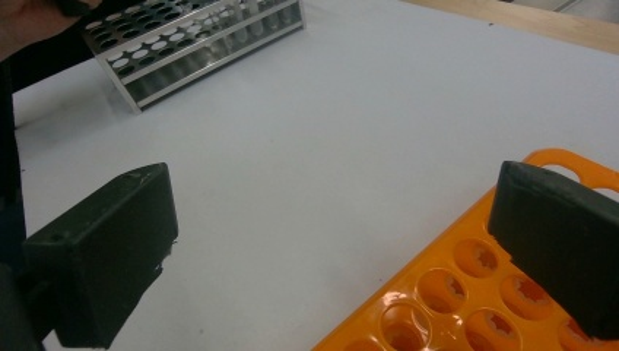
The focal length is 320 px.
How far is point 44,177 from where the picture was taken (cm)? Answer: 31.0
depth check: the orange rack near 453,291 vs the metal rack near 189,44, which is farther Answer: metal rack
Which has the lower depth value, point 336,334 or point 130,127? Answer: point 336,334
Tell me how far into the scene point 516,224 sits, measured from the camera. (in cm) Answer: 7.6
